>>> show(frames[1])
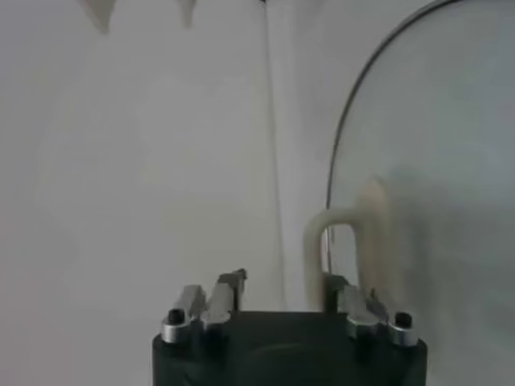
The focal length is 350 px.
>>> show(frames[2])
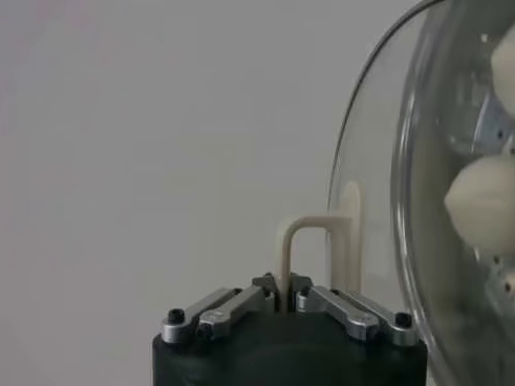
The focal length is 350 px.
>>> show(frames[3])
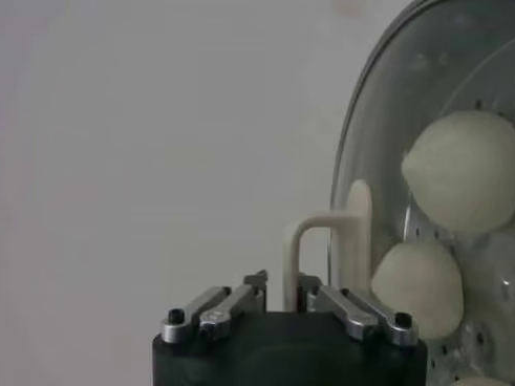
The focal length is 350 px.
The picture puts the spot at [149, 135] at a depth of twenty-one inches.
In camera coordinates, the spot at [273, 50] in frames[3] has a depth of twenty-one inches.
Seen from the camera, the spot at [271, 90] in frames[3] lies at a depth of twenty-one inches.
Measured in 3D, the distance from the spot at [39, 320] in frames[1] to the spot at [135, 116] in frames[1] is fourteen inches.
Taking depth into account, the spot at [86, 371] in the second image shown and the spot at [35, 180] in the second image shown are twelve inches apart.
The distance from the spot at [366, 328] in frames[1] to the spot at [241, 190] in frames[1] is seventeen inches.
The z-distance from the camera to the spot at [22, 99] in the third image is twenty inches.
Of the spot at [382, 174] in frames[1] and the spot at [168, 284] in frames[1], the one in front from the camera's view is the spot at [382, 174] in frames[1].
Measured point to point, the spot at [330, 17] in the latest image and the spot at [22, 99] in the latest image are nineteen inches apart.
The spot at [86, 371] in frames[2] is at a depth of twenty-one inches.
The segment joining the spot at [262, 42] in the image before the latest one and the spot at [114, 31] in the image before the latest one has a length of nine inches.
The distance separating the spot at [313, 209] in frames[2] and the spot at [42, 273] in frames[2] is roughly seventeen inches.
